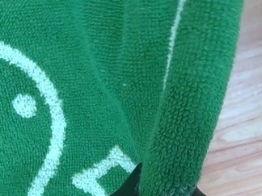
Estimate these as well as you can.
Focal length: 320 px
If I wanted my jaws lined up with the green towel at pixel (x=18, y=97), how far would I slide sideways, in cm? Round it. left: 7
Estimate how far from the lens the green towel at pixel (x=18, y=97) is. In cm, please. Round it. 16
